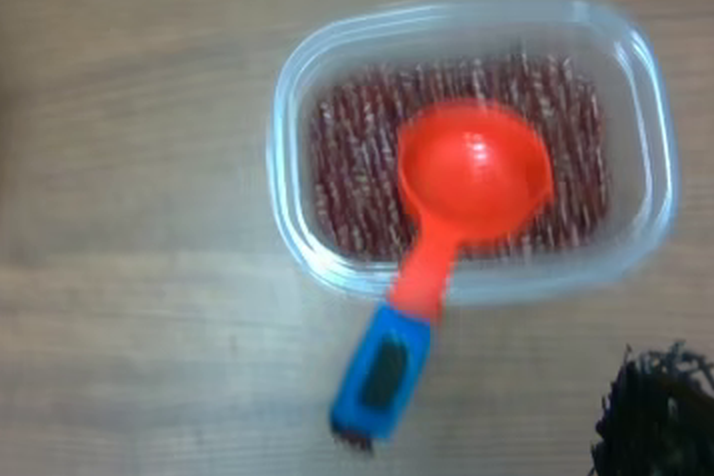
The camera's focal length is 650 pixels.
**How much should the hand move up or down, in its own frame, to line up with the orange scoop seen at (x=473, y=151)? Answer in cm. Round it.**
5 cm down.

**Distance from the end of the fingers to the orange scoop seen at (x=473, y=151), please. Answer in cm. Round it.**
About 22 cm.

